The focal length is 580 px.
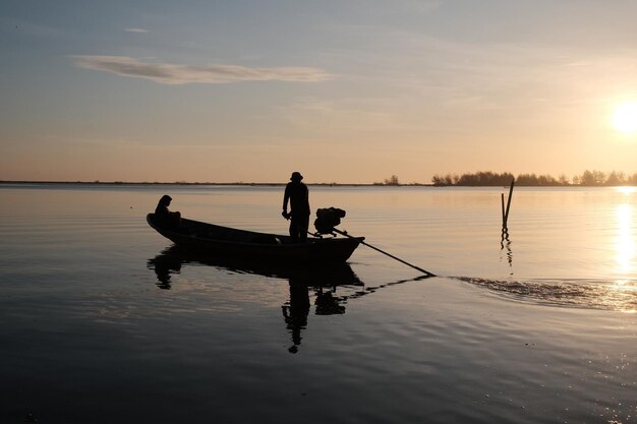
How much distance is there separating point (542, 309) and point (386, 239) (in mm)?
18316

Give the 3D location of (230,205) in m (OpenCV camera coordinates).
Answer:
(-11.12, -0.77, 72.88)

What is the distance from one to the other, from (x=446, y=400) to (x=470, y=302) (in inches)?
277

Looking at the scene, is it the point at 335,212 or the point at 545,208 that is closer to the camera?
the point at 335,212

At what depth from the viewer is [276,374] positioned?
8.60 meters

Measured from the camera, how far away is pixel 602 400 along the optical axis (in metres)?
7.49

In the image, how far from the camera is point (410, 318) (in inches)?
493

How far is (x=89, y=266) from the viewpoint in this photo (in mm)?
19703

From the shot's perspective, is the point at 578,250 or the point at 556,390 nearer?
the point at 556,390

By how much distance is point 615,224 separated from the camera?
44.1 metres

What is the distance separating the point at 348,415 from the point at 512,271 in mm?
14448

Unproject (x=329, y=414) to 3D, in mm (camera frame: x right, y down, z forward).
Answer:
(132, 2497, 7113)

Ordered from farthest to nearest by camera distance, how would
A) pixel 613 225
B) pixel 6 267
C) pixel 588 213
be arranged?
1. pixel 588 213
2. pixel 613 225
3. pixel 6 267

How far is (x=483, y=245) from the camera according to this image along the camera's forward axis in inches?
1144

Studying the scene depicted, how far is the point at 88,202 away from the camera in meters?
72.1

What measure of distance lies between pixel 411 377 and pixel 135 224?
34236 millimetres

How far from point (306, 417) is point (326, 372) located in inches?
67.7

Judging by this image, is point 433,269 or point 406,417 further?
point 433,269

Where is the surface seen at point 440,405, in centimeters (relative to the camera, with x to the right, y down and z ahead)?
(156, 248, 739)

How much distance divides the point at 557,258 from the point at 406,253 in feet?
20.1

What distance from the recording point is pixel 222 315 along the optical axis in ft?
41.3

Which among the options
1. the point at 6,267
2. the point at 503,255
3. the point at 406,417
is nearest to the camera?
the point at 406,417

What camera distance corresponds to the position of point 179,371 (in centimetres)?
871
